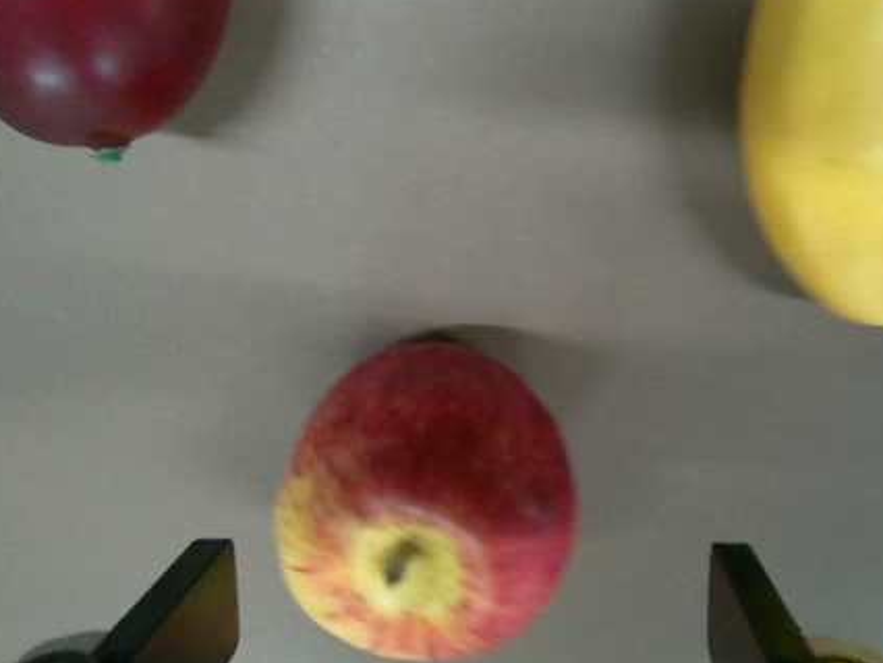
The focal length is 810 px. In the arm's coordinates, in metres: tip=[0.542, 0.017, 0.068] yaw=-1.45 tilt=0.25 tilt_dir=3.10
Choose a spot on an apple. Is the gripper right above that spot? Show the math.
Apple: at (428, 502)
Where the gripper would land: (475, 562)
Error right in the picture ≈ -0.009 m
Error up in the picture ≈ 0.014 m
Picture right, in the arm's axes = (cos(yaw), sin(yaw)) = (cos(-1.45), sin(-1.45)) = (0.121, -0.993)
Picture up, in the arm's axes = (-sin(yaw), cos(yaw)) = (0.993, 0.121)
Move = error right × picture right + error up × picture up = -0.009 × (0.121, -0.993) + 0.014 × (0.993, 0.121) = (0.013, 0.011) m
Goal = tip + move = (0.542, 0.017) + (0.013, 0.011) = (0.555, 0.028) m
Length of the move = √(0.013² + 0.011²) = 0.017 m
Lined up (within 0.02 m)? 0.017 < 0.02, so yes
